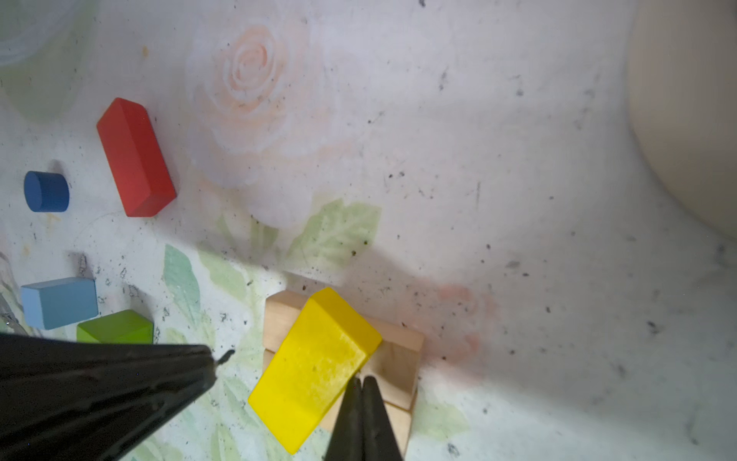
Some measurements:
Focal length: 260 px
Of the point at column 591, row 156 and the point at column 316, row 213, which lies nearer to the camera?
a) the point at column 591, row 156
b) the point at column 316, row 213
=> a
Of the point at column 376, row 295 and the point at column 578, row 127, which lies nearer to the camera?
a) the point at column 376, row 295
b) the point at column 578, row 127
=> b
Of the point at column 284, row 239 and the point at column 393, row 337, which lies nearer to the camera?
a) the point at column 393, row 337
b) the point at column 284, row 239
=> a
